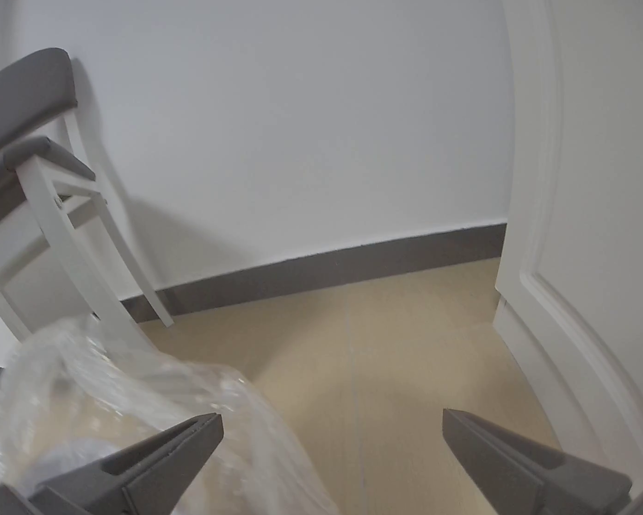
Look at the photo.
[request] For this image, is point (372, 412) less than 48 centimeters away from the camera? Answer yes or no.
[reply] yes
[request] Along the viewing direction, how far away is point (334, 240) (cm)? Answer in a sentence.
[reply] Looking through the camera, point (334, 240) is about 52.3 centimeters away.
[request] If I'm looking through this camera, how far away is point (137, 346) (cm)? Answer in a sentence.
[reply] Along the camera's viewing axis, point (137, 346) is 22.9 centimeters out.
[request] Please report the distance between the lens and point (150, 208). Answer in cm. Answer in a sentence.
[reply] The z-distance from the camera to point (150, 208) is 48.4 centimeters.
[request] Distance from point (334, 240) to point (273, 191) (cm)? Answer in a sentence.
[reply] Measured in 3D, the distance from point (273, 191) to point (334, 240) is 16.3 centimeters.
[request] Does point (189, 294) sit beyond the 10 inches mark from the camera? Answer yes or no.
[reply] yes
